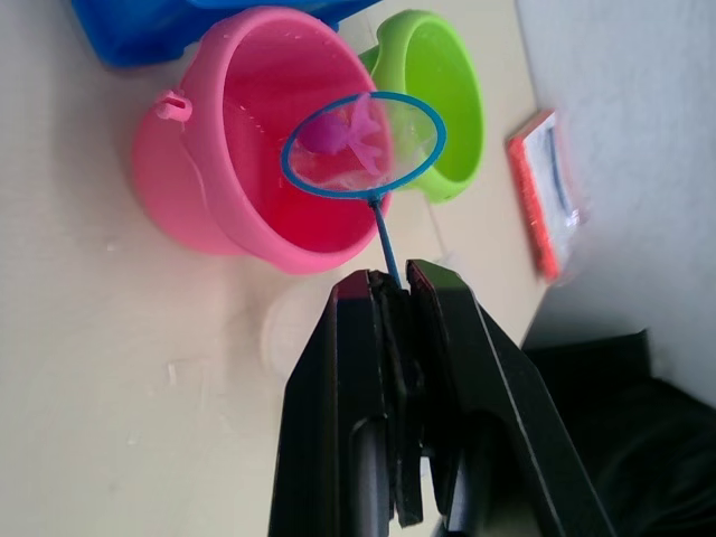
What's the camera depth reading for the pink bucket at pixel [241, 190]?
(a) 320mm
(b) 168mm
(c) 611mm
-> (b) 168mm
What's the camera depth reading for the spot at [680, 297]?
(a) 5917mm
(b) 3001mm
(c) 1522mm
(d) 772mm
-> (d) 772mm
What's the camera depth reading for the spot at [631, 388]?
(a) 205mm
(b) 778mm
(c) 399mm
-> (b) 778mm
What's the camera depth reading for the spot at [661, 140]?
(a) 1687mm
(b) 1051mm
(c) 2709mm
(d) 655mm
-> (d) 655mm
What's the camera depth reading for the spot at [27, 384]?
(a) 126mm
(b) 188mm
-> (b) 188mm
What's the camera depth reading for the spot at [510, 358]?
(a) 38mm
(b) 64mm
-> (b) 64mm
Calculate the distance from the pink bucket at pixel [241, 190] to the spot at [181, 413].
(a) 260mm
(b) 137mm
-> (b) 137mm
